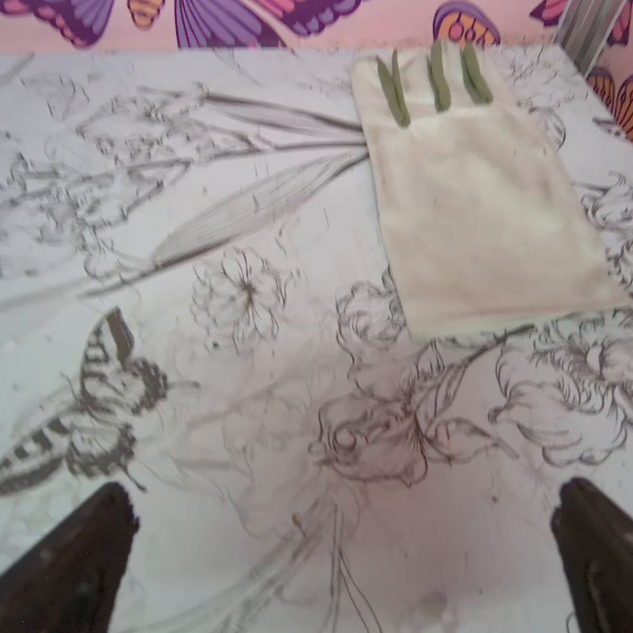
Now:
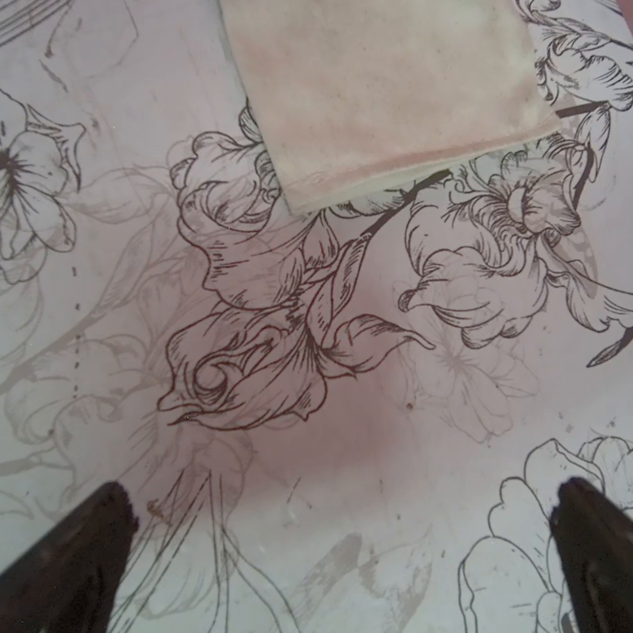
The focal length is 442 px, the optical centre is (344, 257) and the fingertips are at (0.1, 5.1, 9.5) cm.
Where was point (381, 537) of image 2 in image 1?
[463, 603]
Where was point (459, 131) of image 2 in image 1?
[540, 296]
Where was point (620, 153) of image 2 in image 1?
out of view
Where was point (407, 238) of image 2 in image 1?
[497, 369]
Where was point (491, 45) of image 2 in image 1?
[567, 242]
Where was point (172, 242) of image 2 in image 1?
[332, 345]
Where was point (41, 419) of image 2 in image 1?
[240, 439]
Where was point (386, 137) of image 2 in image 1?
[483, 296]
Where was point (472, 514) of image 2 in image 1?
[549, 613]
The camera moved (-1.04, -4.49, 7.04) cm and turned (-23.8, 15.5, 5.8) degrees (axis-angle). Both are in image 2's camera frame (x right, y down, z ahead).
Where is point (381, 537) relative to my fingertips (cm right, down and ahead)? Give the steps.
Match in image 1: (463, 603)
Lens distortion: small
Without the rotation = (463, 603) rotated by (23.8, -15.5, -5.8) degrees = (348, 357)
Disparity in y = 357 - 537 = -180 px
Pixels from centre = 357 - 257 = 100 px
Depth = (focal length * move down - pixels from centre * move ahead) / disparity = (442 * (-4.49) - 100 * 7.04) / (-180) = (-1984.58 - 704) / (-180) = -2688.58 / (-180) = 14.9 cm
Right of the camera: about 1.2 cm
Down from the camera: about 8.8 cm
Offset = (right, down, depth) - fingertips = (1.2, 8.8, 14.9) - (0.1, 5.1, 9.5) = (1.1, 3.7, 5.4) cm
Between the fingers? no
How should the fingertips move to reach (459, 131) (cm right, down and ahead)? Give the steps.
Match in image 1: (540, 296)
Lens distortion: small
Without the rotation = (540, 296) rotated by (23.8, -15.5, -5.8) degrees = (409, 96)
Disparity in x = 409 - 459 = -50 px
Pixels from centre = 409 - 344 = 65 px
Depth = (focal length * move right - pixels from centre * move ahead) / disparity = (442 * (-1.04) - 65 * 7.04) / (-50) = (-459.68 - 457.6) / (-50) = -917.28 / (-50) = 18.3 cm
Right of the camera: about 4.8 cm
Down from the camera: about -4.9 cm
Offset = (right, down, depth) - fingertips = (4.8, -4.9, 18.3) - (0.1, 5.1, 9.5) = (4.7, -10.0, 8.8) cm
Between the fingers? no
